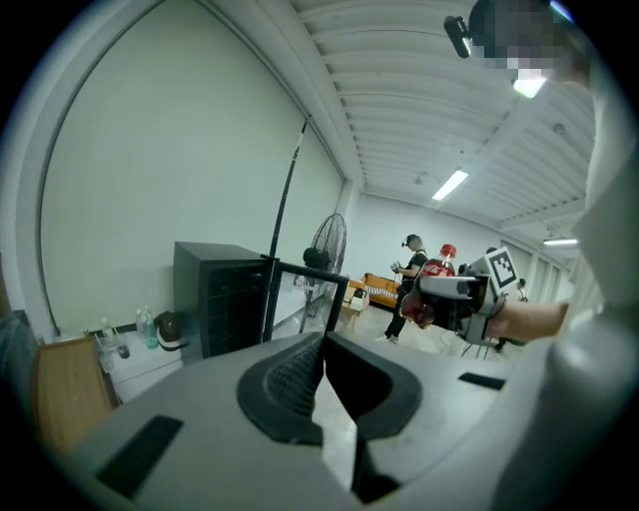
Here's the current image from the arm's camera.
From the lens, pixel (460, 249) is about 3.281 m away.
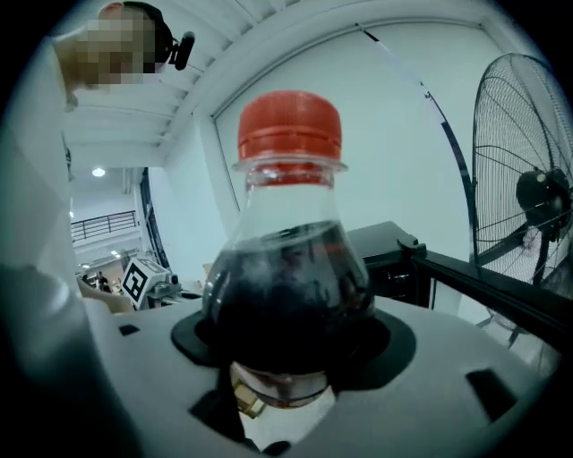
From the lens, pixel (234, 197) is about 1.305 m away.
